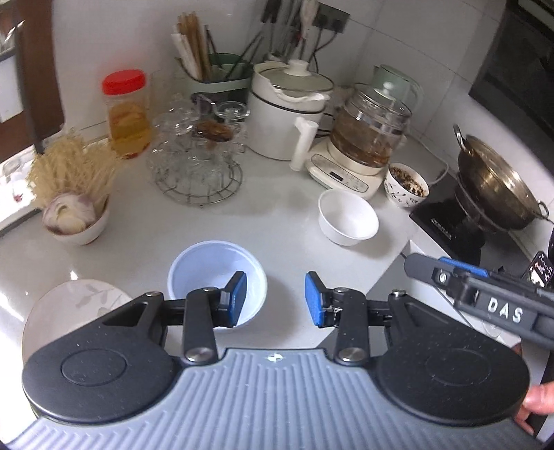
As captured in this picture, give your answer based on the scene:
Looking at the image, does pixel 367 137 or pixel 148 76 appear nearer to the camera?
pixel 148 76

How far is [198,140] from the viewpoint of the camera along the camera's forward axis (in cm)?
36.0

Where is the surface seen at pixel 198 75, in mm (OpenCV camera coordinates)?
(-157, -285, 451)

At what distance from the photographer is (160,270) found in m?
0.34

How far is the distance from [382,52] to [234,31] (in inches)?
27.38

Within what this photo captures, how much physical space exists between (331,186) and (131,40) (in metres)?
0.52

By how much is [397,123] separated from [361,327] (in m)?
0.51

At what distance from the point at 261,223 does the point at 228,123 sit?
0.18 m

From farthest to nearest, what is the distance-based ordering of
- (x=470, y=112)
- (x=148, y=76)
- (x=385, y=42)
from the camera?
(x=385, y=42) > (x=470, y=112) > (x=148, y=76)

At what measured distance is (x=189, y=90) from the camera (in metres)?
0.47

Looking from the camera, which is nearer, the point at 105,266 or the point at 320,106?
the point at 105,266

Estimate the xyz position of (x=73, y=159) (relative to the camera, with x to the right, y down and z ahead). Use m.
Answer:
(-0.292, -0.084, 0.283)

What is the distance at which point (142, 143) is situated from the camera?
1.564 feet

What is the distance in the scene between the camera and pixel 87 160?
0.984 feet

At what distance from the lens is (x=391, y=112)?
0.46 meters

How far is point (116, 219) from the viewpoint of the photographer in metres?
0.37

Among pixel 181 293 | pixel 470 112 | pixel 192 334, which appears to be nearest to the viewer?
pixel 192 334

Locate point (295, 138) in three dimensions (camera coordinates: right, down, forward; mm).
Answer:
(39, -164, 524)

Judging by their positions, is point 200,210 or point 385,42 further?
point 385,42

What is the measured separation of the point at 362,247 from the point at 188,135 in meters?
0.36

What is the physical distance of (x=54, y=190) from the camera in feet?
0.86

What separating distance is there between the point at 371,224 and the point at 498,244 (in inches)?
23.40

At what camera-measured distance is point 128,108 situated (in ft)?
1.32
